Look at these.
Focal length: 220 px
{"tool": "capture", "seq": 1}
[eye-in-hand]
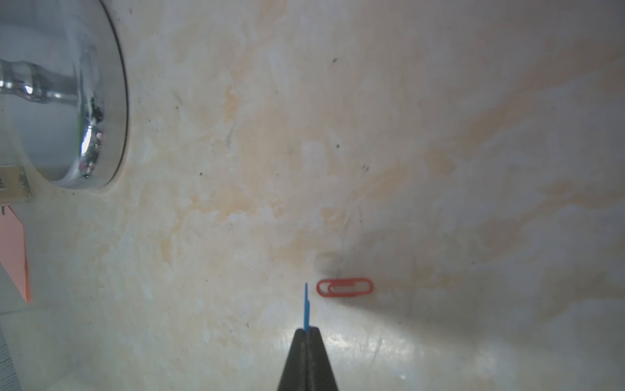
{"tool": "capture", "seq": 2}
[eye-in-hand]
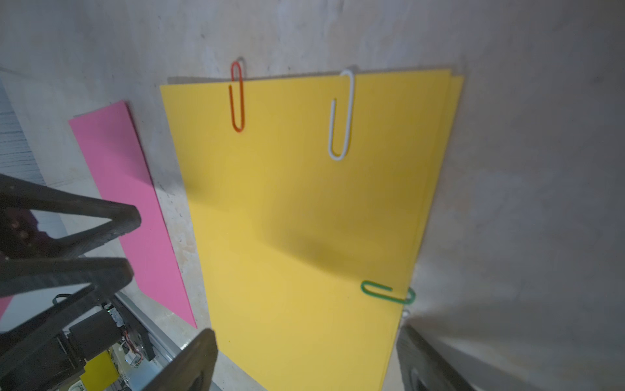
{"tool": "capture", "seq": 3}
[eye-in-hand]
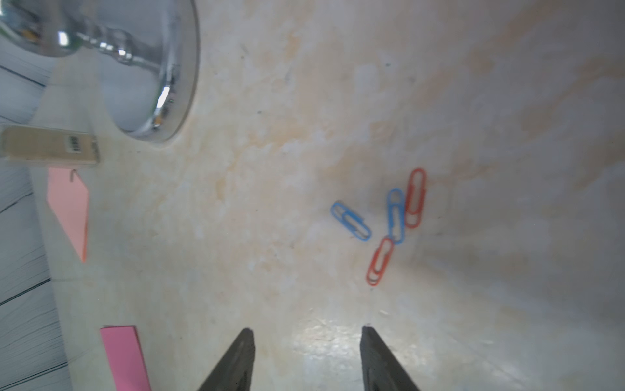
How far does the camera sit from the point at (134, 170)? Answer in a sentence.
In camera coordinates, the point at (134, 170) has a depth of 26.0 centimeters.

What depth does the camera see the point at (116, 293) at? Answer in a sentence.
Judging by eye, the point at (116, 293) is 33.4 centimeters from the camera.

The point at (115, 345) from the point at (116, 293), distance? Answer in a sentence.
Taking depth into account, the point at (115, 345) and the point at (116, 293) are 9.6 centimeters apart.

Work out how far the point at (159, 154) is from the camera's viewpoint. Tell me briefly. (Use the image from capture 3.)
The point at (159, 154) is at a depth of 22.9 centimeters.

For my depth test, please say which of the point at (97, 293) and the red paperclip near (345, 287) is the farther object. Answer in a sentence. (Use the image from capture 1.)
Of the point at (97, 293) and the red paperclip near (345, 287), the one sitting further away is the point at (97, 293).

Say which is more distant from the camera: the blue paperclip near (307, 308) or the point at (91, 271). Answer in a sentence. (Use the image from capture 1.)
Looking at the blue paperclip near (307, 308) and the point at (91, 271), the one further back is the point at (91, 271).

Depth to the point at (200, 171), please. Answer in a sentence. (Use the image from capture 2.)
The distance between the lens and the point at (200, 171) is 13.6 centimeters.

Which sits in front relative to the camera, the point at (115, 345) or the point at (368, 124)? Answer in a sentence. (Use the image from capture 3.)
Of the point at (115, 345) and the point at (368, 124), nearest the camera position is the point at (368, 124).

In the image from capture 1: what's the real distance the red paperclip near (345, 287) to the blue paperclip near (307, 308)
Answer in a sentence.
Between the red paperclip near (345, 287) and the blue paperclip near (307, 308), the distance is 2.4 centimeters.

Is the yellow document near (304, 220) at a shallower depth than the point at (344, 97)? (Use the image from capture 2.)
Nope.

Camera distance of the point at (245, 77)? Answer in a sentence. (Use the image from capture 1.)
The camera sees the point at (245, 77) at a depth of 11.0 centimeters.

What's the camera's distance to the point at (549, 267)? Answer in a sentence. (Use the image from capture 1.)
The point at (549, 267) appears at a camera distance of 7.1 centimeters.

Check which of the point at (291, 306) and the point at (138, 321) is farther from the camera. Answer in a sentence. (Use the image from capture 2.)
Between the point at (291, 306) and the point at (138, 321), the greater distance from the camera belongs to the point at (138, 321).

